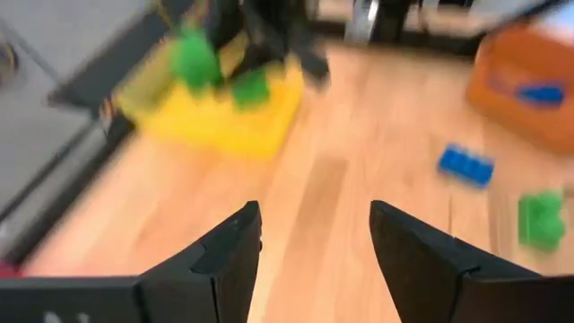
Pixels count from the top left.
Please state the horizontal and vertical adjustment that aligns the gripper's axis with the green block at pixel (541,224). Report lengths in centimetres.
right: 27.1 cm, then down: 11.7 cm
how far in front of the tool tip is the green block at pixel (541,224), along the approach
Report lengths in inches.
7.2 in
